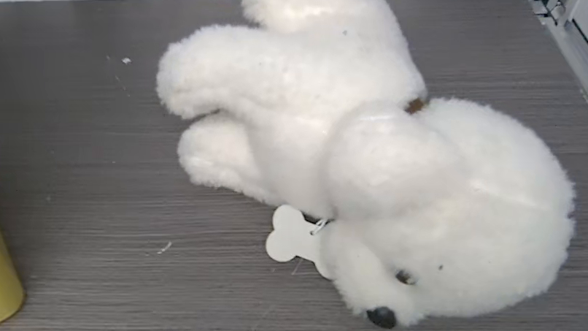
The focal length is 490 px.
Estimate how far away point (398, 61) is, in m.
0.247
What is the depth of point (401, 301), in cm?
26.0
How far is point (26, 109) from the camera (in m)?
0.425
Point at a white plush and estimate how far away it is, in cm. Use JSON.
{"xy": [442, 190], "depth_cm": 21.2}
